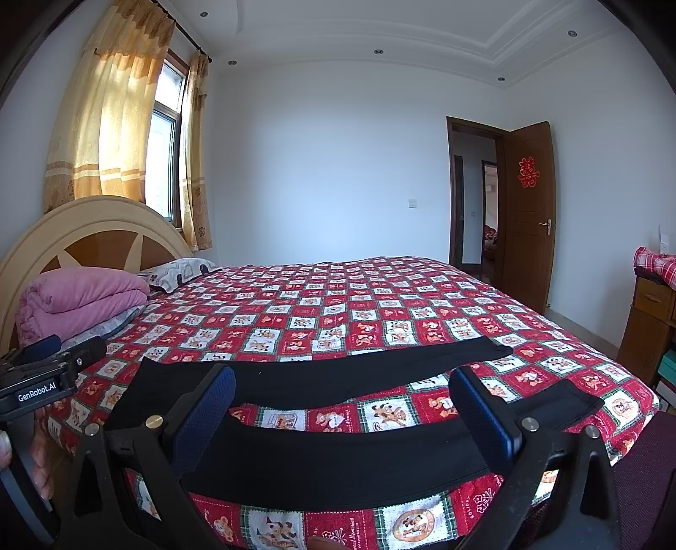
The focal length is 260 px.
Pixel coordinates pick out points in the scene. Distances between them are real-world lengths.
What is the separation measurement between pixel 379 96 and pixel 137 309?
2737mm

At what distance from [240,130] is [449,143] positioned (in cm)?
219.2

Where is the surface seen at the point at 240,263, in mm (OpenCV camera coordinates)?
(-1027, -282, 2536)

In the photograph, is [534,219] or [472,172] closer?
[534,219]

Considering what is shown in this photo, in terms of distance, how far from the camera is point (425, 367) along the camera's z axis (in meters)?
0.50

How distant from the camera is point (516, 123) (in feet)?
6.86

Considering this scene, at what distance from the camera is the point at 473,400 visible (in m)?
0.09

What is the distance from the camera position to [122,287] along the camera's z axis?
702 millimetres

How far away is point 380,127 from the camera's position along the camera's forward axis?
2226 mm

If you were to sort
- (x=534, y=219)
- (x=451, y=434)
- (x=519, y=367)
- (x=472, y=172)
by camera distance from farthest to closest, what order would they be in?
(x=472, y=172) > (x=534, y=219) > (x=519, y=367) > (x=451, y=434)

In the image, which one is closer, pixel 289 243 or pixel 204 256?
pixel 204 256

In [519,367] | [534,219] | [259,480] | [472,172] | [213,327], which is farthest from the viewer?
[472,172]

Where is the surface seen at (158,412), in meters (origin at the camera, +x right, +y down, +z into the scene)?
(-0.314, 0.209, 0.330)

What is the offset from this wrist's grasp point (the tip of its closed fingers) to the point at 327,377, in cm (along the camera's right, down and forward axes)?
(-2.6, 13.3, 36.4)

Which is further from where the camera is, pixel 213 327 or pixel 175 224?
pixel 175 224

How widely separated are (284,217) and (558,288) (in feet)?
9.22

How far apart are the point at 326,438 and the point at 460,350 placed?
14.91 inches

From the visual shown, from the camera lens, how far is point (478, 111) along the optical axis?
2140 mm

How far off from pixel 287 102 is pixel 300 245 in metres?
1.53

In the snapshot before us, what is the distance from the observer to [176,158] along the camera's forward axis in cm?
159.7

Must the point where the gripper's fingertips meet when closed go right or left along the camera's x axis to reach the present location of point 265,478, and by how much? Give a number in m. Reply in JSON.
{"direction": "left", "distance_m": 0.099}

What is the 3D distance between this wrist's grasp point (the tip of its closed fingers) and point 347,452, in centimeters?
26.0

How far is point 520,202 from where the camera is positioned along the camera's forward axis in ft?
7.31

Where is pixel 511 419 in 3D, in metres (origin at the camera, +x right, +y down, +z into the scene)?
(0.060, 0.045, 0.067)

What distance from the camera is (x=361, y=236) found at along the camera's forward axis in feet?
8.36

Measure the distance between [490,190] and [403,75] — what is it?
2.80 metres

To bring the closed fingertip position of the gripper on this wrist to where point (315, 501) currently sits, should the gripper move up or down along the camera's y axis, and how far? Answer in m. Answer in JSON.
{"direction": "down", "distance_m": 0.221}
